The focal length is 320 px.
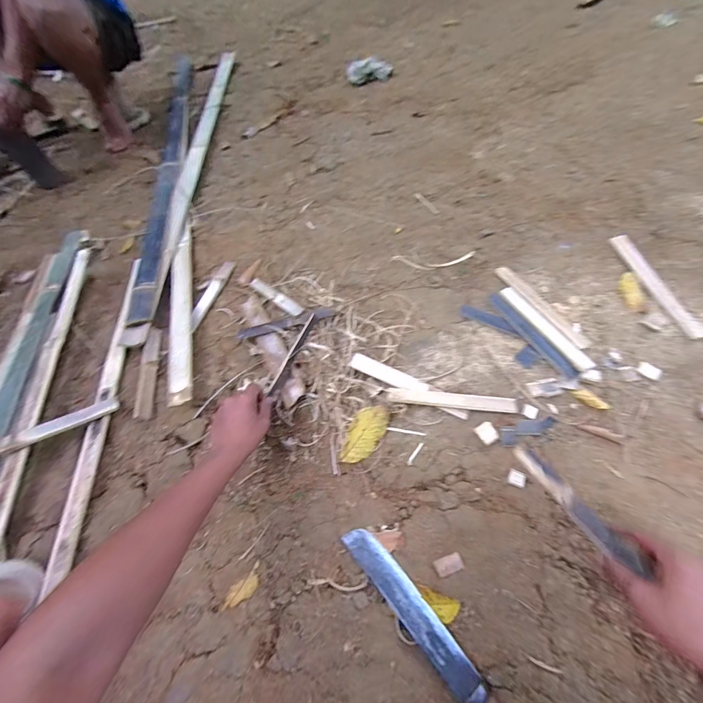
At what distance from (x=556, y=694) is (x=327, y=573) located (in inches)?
11.61

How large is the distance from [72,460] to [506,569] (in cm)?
76.0

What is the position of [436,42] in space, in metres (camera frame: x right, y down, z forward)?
(0.410, -1.500, 1.542)

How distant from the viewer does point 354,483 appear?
0.512 m

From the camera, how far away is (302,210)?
34.32 inches

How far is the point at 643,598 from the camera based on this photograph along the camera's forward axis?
29.7 cm

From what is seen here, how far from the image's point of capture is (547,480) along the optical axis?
0.419 meters

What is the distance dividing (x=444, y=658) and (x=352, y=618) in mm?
119

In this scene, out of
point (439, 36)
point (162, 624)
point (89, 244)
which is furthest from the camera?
point (439, 36)

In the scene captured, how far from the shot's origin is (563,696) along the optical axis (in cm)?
36.6

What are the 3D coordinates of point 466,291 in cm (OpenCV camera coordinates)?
(24.6, -12.8, 67.8)

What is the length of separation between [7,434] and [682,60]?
8.419 ft

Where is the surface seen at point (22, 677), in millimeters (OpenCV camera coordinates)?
(-219, 217, 211)

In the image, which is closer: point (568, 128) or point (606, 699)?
point (606, 699)

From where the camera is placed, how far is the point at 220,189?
3.227 feet

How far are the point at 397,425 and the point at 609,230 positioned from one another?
68.0cm

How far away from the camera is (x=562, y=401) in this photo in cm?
54.6

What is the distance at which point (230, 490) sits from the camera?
537 millimetres

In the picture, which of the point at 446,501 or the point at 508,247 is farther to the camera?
the point at 508,247

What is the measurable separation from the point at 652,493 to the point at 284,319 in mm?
673

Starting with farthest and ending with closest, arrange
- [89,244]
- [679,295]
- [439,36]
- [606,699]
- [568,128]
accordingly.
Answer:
[439,36]
[568,128]
[89,244]
[679,295]
[606,699]

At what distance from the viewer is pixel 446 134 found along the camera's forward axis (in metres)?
1.073
